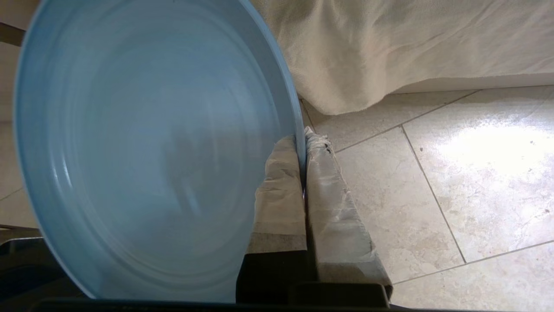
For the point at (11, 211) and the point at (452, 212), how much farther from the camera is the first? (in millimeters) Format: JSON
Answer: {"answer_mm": 439}
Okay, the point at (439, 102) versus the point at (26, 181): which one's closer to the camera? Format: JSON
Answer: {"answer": "point at (26, 181)"}
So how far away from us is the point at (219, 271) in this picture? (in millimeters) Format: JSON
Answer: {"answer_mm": 167}
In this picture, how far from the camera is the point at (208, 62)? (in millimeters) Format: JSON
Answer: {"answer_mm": 150}
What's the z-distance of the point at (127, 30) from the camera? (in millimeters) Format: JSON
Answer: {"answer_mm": 155}
